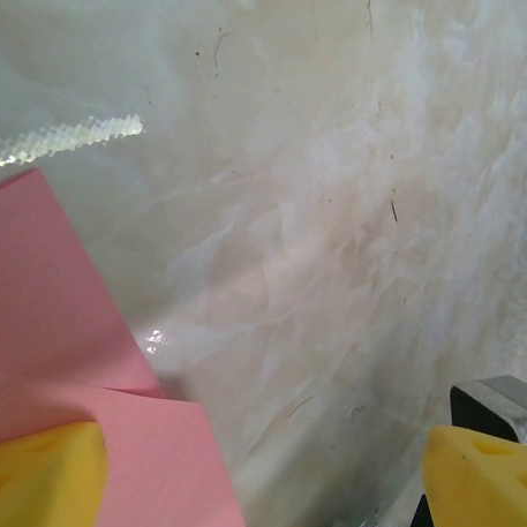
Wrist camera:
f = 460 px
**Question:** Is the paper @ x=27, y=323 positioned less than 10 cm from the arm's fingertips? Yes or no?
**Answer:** Yes

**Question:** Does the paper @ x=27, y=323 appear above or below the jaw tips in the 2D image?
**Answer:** Above

